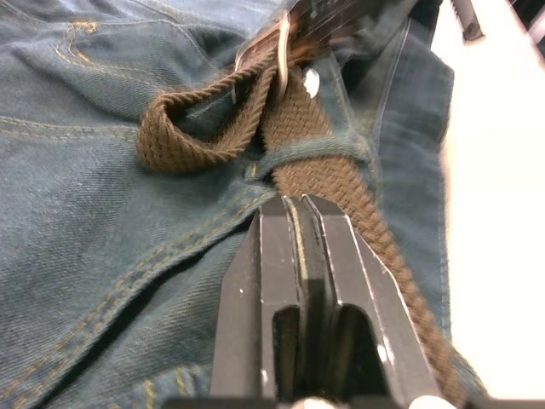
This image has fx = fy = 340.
- Point column 447, row 136 is how far from point column 232, row 175, in inches? Format: JSON
- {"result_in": 5.2}
- how far away is point column 397, row 95 from the camera in this shot
I need it in inches. Format: JSON
- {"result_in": 7.2}
- If I'm looking through this camera, how far away is point column 72, row 170, in inches? Format: JSON
- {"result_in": 4.8}
- Distance of point column 152, row 335 from the lens, in inches? Format: JSON
- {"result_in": 3.3}
